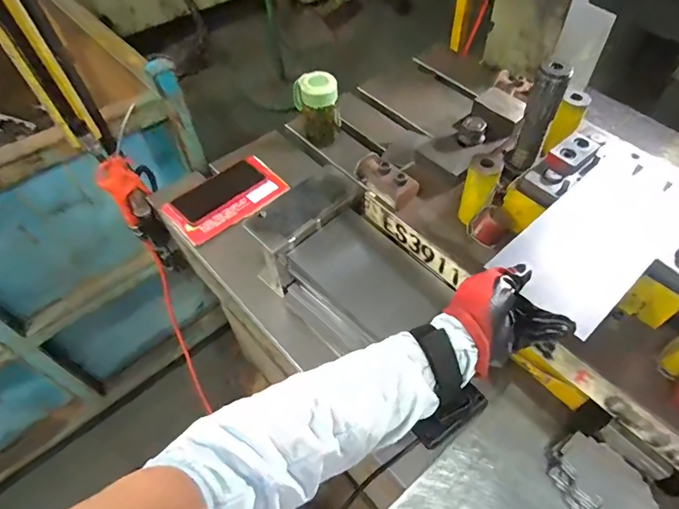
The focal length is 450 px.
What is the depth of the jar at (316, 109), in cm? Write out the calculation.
Edge pixels: (314, 70), (320, 148)
Actual size ≈ 15.1 cm
Size in the image = sqrt((320 - 314)^2 + (148 - 70)^2) = 78 px
Distance = focal length * actual size / size in the image = 450 * 15.1 / 78 = 87.1 cm
